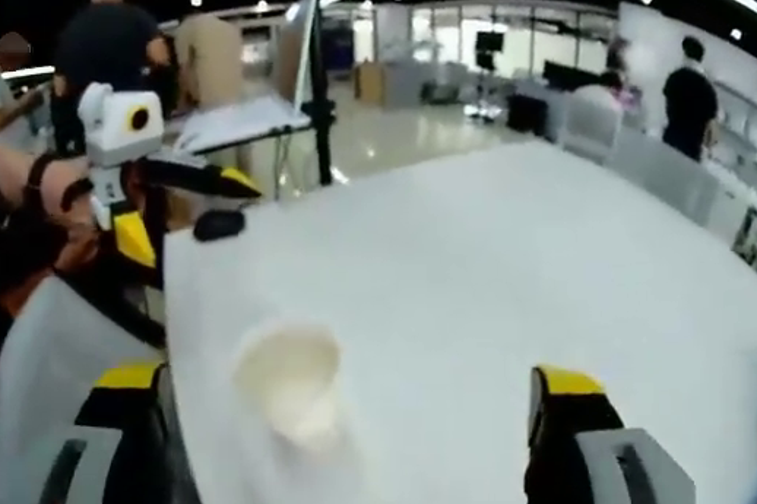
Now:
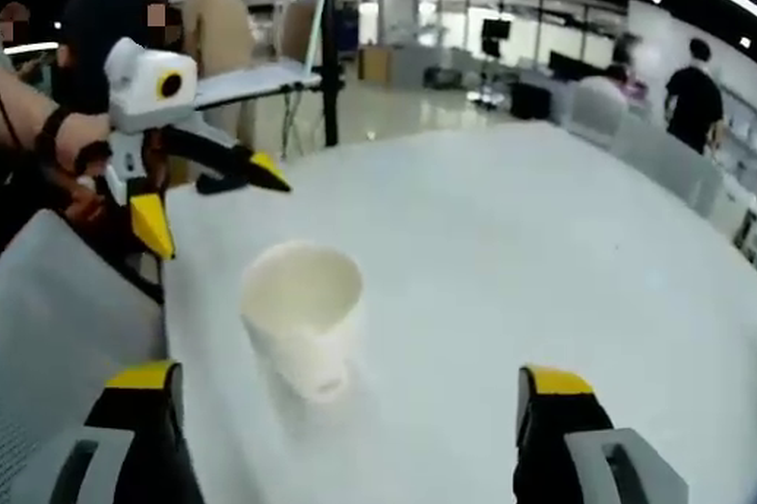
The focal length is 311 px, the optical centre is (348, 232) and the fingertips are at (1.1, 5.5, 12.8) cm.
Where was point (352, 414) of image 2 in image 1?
[352, 452]
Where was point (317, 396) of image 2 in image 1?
[315, 444]
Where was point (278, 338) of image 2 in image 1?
[271, 400]
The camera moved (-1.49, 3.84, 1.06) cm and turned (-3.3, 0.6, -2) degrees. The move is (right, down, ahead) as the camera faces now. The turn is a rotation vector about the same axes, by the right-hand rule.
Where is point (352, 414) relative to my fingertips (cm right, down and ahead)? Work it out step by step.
Same point in image 1: (352, 452)
Lens distortion: too large to triangulate
Depth by eye: about 20.6 cm
Right of the camera: about 0.3 cm
Down from the camera: about 13.7 cm
From the fingertips = (right, down, depth) - fingertips = (0.3, 13.7, 20.6) - (1.1, 5.5, 12.8) = (-0.8, 8.2, 7.8) cm
Between the fingers? no
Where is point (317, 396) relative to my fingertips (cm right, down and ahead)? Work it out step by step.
Same point in image 1: (315, 444)
Lens distortion: too large to triangulate
Depth by eye: about 20.4 cm
Right of the camera: about -2.2 cm
Down from the camera: about 12.0 cm
From the fingertips = (right, down, depth) - fingertips = (-2.2, 12.0, 20.4) - (1.1, 5.5, 12.8) = (-3.3, 6.5, 7.6) cm
Between the fingers? no
